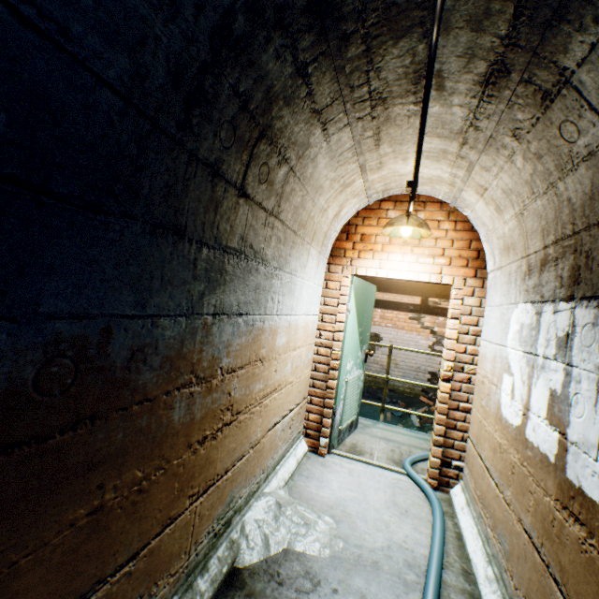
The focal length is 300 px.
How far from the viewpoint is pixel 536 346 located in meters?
1.83

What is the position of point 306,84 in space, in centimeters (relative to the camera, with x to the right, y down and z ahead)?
(4, -112, 155)

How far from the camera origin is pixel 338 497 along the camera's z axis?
9.00 ft

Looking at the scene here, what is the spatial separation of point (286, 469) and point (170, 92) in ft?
10.0

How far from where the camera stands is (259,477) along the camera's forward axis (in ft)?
7.92

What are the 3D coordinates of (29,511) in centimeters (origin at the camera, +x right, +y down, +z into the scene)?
(-74, 58, 82)

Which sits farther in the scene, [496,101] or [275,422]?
[275,422]

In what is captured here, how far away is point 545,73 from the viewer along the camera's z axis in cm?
135

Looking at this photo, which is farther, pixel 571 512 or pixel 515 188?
pixel 515 188

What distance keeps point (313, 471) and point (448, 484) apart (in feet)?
4.54

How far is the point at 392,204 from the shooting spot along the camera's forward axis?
3357 millimetres

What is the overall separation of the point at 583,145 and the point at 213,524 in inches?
110

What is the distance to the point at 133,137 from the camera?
96 centimetres

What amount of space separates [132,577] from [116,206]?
4.76 feet

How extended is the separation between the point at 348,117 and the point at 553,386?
195 cm

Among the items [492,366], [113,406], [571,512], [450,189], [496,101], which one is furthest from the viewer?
[450,189]

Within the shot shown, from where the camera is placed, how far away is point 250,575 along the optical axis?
73.4 inches

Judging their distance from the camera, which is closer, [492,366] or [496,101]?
[496,101]

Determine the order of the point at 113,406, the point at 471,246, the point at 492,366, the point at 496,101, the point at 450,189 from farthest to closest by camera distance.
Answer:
the point at 471,246 → the point at 450,189 → the point at 492,366 → the point at 496,101 → the point at 113,406

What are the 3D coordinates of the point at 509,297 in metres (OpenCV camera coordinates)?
(1.68, -0.02, 2.39)

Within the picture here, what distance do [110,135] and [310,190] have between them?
5.37 ft

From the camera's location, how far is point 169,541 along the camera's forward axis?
1415 mm

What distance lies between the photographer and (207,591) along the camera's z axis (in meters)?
1.67
